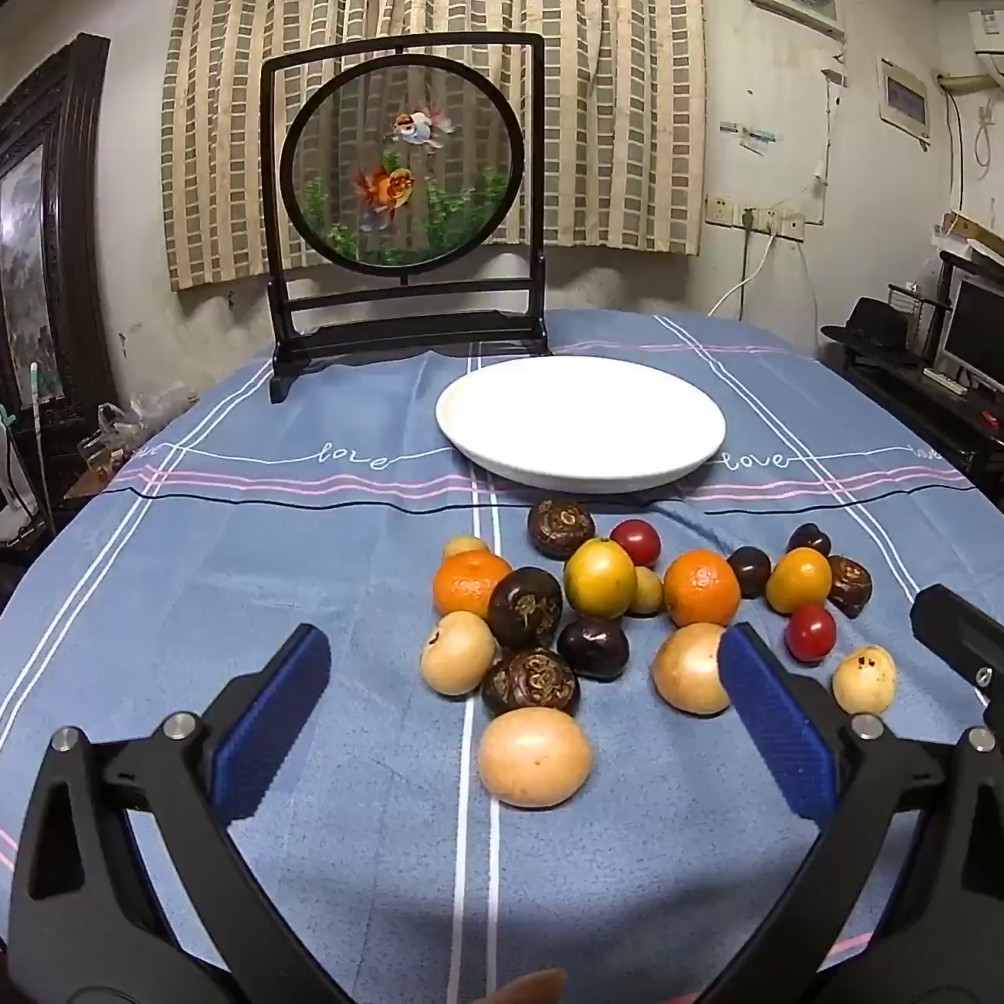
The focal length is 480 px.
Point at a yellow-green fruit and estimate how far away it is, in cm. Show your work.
Location: (598, 576)
Edges: (563, 579), (636, 579)
Apparent size = 636 - 563 = 73 px
Physical size ≈ 3.7 cm
Depth = focal length · physical size / apparent size = 480 · 3.7 / 73 = 24.3 cm
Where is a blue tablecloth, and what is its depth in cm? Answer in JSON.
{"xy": [213, 617], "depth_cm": 23.8}
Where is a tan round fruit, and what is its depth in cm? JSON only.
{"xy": [534, 757], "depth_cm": 16.0}
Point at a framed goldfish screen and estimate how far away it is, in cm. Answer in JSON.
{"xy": [404, 166], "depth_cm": 46.8}
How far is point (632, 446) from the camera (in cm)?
40.7
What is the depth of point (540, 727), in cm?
17.0
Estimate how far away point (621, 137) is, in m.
0.853
